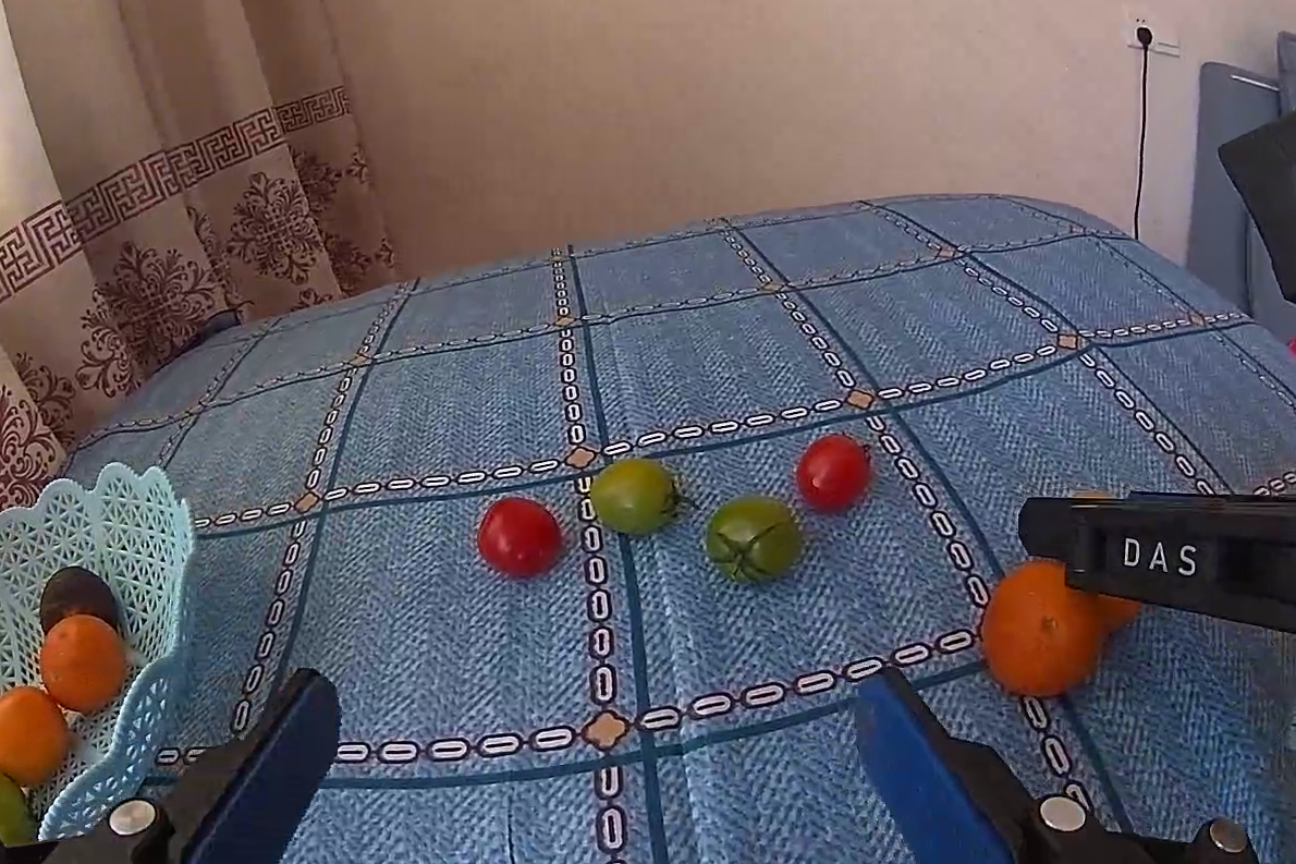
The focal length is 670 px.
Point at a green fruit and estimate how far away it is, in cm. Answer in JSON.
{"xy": [753, 537], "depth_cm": 20.6}
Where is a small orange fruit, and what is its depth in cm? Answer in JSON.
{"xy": [1043, 631], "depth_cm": 15.0}
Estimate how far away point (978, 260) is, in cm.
36.0
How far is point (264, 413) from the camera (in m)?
0.363
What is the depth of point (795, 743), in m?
0.172
